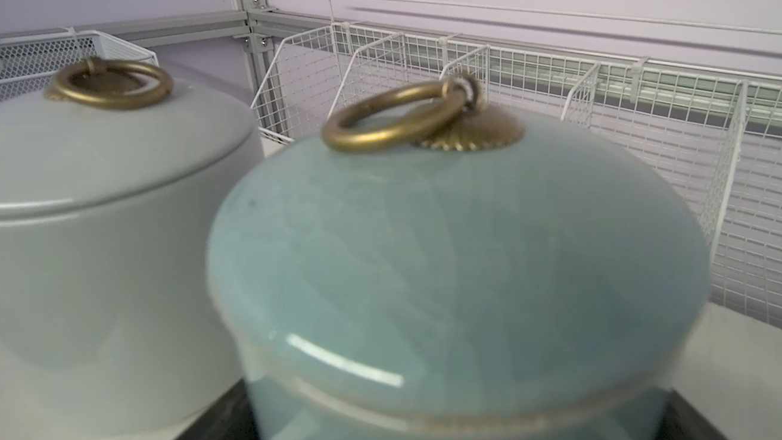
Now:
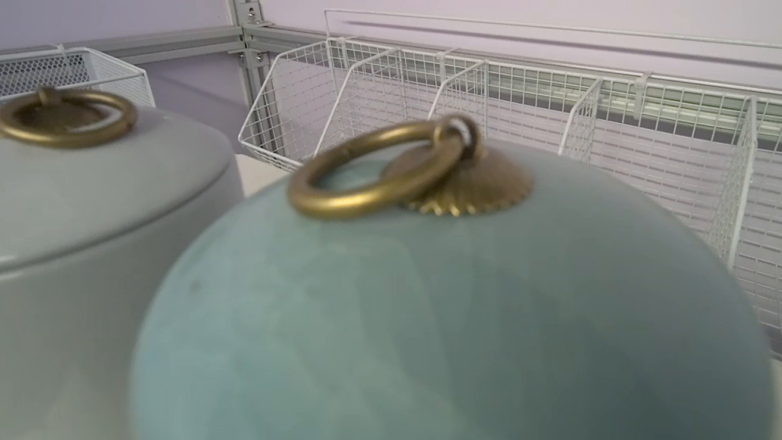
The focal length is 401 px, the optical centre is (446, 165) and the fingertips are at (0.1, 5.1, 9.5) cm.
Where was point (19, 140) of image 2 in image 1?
[75, 101]
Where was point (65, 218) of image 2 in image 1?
[119, 168]
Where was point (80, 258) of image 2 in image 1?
[132, 203]
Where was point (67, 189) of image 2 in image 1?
[117, 144]
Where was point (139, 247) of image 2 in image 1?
[180, 197]
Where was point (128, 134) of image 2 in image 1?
[166, 99]
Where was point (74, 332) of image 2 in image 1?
[125, 269]
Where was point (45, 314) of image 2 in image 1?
[102, 251]
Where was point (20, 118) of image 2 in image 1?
[73, 82]
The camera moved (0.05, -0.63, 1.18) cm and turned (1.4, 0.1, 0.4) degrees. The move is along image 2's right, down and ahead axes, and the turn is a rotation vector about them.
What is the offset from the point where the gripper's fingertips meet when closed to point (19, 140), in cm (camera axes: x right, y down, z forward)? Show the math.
Same point in image 1: (75, 101)
Lens distortion: small
Without the rotation = (75, 101) rotated by (-1.4, -0.1, -0.4) degrees = (75, 114)
Parallax in x = 75 - 19 = 56 px
Pixels from centre = 75 - 446 = -371 px
Depth = (focal length × move right - pixels from centre × move ahead) / parallax = (401 × 0.05 - (-371) × 1.18) / 56 = (20.05 - (-437.78)) / 56 = 457.83 / 56 = 8.2 cm
Right of the camera = (x - centre x) × depth / focal length = (19 - 446) × 8.2 / 401 = -8.7 cm
Down from the camera = (y - centre y) × depth / focal length = (140 - 165) × 8.2 / 401 = -0.5 cm
Offset = (right, down, depth) - fingertips = (-8.7, -0.5, 8.2) - (0.1, 5.1, 9.5) = (-8.8, -5.6, -1.3) cm
Between the fingers? no
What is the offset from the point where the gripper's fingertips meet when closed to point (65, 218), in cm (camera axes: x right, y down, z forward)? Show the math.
Same point in image 1: (119, 168)
Lens distortion: small
Without the rotation = (119, 168) rotated by (-1.4, -0.1, -0.4) degrees = (118, 180)
Parallax in x = 118 - 65 = 53 px
Pixels from centre = 118 - 446 = -328 px
Depth = (focal length × move right - pixels from centre × move ahead) / parallax = (401 × 0.05 - (-328) × 1.18) / 53 = (20.05 - (-387.04)) / 53 = 407.09 / 53 = 7.7 cm
Right of the camera = (x - centre x) × depth / focal length = (65 - 446) × 7.7 / 401 = -7.3 cm
Down from the camera = (y - centre y) × depth / focal length = (218 - 165) × 7.7 / 401 = 1.0 cm
Offset = (right, down, depth) - fingertips = (-7.3, 1.0, 7.7) - (0.1, 5.1, 9.5) = (-7.4, -4.1, -1.8) cm
Between the fingers? no
